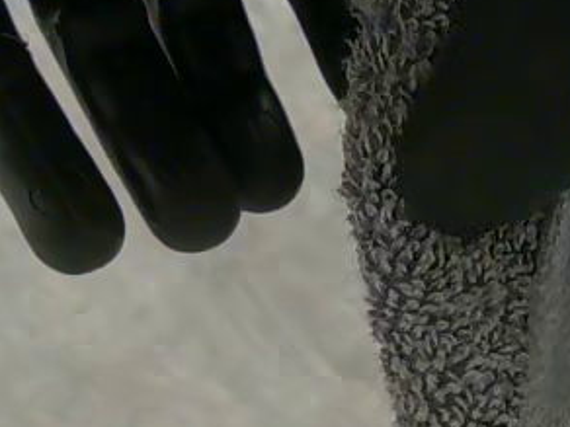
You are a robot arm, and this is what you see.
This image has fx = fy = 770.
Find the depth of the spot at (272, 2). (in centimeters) Looks like 77.4 centimeters.
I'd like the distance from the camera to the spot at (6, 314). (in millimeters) The depth is 668 millimeters.
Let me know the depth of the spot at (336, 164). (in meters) Approximately 0.769 meters.
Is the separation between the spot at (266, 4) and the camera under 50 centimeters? No
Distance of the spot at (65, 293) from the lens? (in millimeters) I'd estimate 683 millimeters.
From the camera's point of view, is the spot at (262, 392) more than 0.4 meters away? Yes
